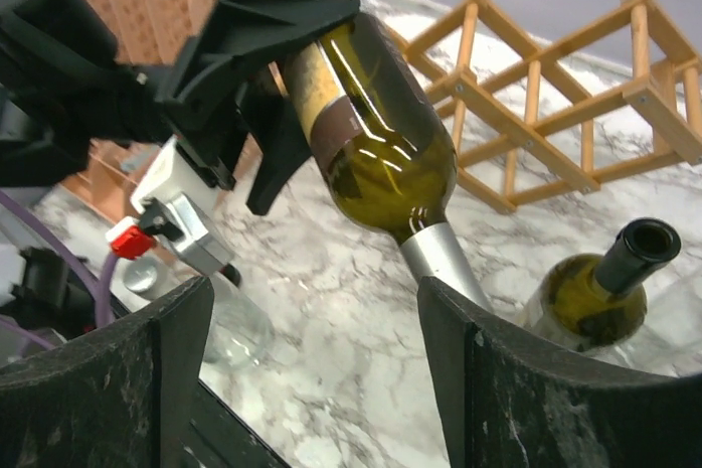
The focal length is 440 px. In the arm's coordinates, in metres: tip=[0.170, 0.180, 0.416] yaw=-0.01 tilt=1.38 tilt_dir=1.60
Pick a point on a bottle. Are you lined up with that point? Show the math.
Bottle: at (585, 307)
Where the gripper would land if lowered straight down: (391, 414)
Error right in the image ≈ 0.159 m
Error up in the image ≈ 0.049 m
Image right, in the arm's axes = (cos(yaw), sin(yaw)) = (cos(-0.01), sin(-0.01)) = (1.000, -0.010)
Image up, in the arm's axes = (-sin(yaw), cos(yaw)) = (0.010, 1.000)
Move = error right × image right + error up × image up = 0.159 × (1.000, -0.010) + 0.049 × (0.010, 1.000) = (0.159, 0.047) m
Goal = tip + move = (0.170, 0.180) + (0.159, 0.047) = (0.329, 0.227) m
Distance to move = √(0.159² + 0.047²) = 0.166 m
Lined up (within 0.02 m)? 0.166 ≥ 0.02, so no
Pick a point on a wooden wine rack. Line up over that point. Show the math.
Wooden wine rack: at (459, 95)
Where the gripper would land if lowered straight down: (391, 414)
Error right in the image ≈ 0.094 m
Error up in the image ≈ 0.256 m
Image right, in the arm's axes = (cos(yaw), sin(yaw)) = (cos(-0.01), sin(-0.01)) = (1.000, -0.010)
Image up, in the arm's axes = (-sin(yaw), cos(yaw)) = (0.010, 1.000)
Move = error right × image right + error up × image up = 0.094 × (1.000, -0.010) + 0.256 × (0.010, 1.000) = (0.097, 0.255) m
Goal = tip + move = (0.170, 0.180) + (0.097, 0.255) = (0.267, 0.435) m
Distance to move = √(0.097² + 0.255²) = 0.273 m
Already lined up (within 0.02 m)? 0.273 ≥ 0.02, so no
